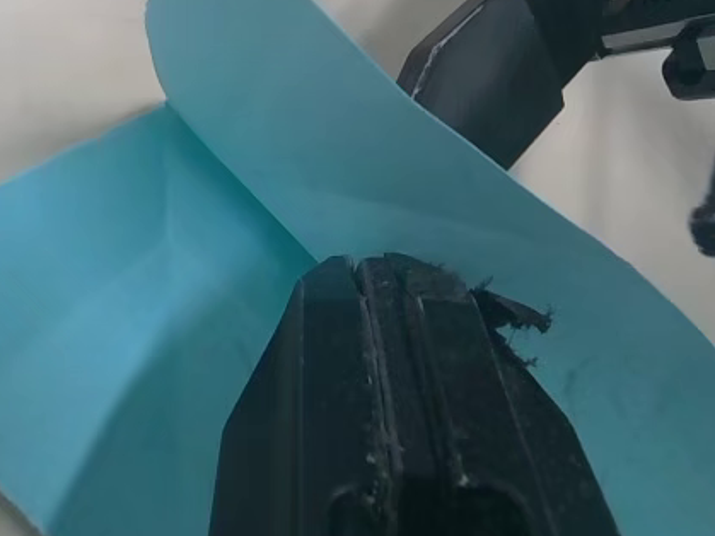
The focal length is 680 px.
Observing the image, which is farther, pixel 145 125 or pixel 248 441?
pixel 145 125

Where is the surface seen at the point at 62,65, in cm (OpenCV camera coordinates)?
(-5.1, -3.5, 11.1)

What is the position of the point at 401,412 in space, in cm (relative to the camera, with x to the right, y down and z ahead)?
(0.4, 1.3, 6.2)

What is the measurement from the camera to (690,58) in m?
0.13

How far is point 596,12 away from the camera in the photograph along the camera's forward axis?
135mm

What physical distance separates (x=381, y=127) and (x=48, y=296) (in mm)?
53

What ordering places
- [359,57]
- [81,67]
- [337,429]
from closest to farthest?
[337,429] → [359,57] → [81,67]

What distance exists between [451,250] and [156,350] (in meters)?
0.05

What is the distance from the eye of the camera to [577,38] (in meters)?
0.13

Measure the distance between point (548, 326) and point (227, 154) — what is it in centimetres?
5.6

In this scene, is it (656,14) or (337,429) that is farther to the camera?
(656,14)

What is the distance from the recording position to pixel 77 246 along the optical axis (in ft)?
0.32

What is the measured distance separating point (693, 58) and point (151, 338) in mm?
109

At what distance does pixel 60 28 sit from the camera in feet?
0.37

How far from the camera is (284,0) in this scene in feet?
0.27

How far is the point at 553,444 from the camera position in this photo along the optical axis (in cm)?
6.3

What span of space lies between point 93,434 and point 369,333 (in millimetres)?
43

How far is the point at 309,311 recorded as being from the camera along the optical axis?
0.235 ft

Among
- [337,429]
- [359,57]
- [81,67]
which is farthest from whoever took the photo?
[81,67]

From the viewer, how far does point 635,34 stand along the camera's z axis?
13.3 cm

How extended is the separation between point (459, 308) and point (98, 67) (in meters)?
0.08

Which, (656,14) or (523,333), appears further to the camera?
(656,14)

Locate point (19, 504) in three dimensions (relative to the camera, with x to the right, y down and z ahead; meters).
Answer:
(-0.041, 0.029, 0.081)
